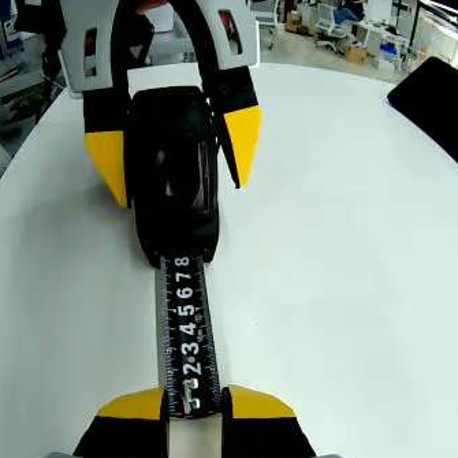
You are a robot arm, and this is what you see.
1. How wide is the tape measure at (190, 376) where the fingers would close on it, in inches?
0.9 inches
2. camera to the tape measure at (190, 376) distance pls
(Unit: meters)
0.117 meters
